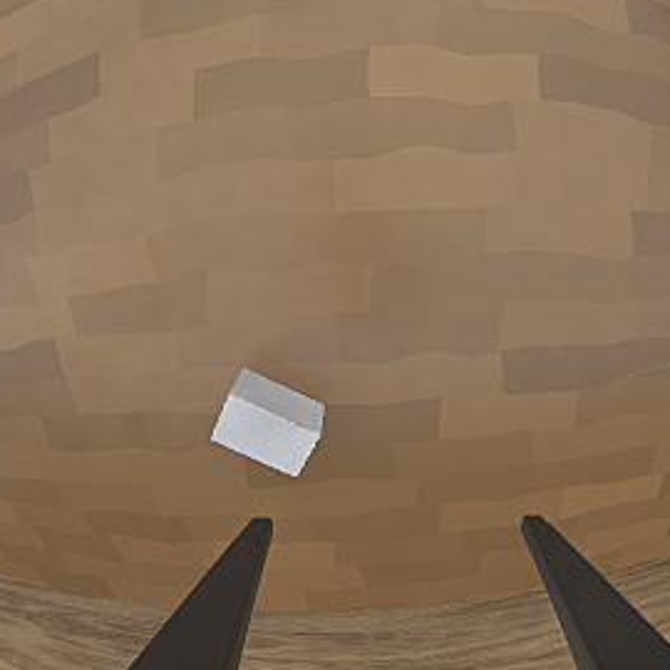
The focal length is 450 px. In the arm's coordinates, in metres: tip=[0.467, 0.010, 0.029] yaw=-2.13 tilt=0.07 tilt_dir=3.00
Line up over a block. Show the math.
Block: pixel (269, 423)
Where the gripper would land: (379, 375)
Offset right in the image ≈ -0.052 m
Offset up in the image ≈ -0.010 m
Image right, in the arm's axes = (cos(yaw), sin(yaw)) = (cos(-2.13), sin(-2.13)) = (-0.531, -0.848)
Image up, in the arm's axes = (-sin(yaw), cos(yaw)) = (0.848, -0.531)
Move = offset right × image right + offset up × image up = -0.052 × (-0.531, -0.848) + (-0.010) × (0.848, -0.531) = (0.019, 0.049) m
New position = tip + move = (0.467, 0.010) + (0.019, 0.049) = (0.486, 0.059) m
Distance to move = √(0.019² + 0.049²) = 0.053 m
Lined up to begin with (within 0.02 m)? 0.053 ≥ 0.02, so no
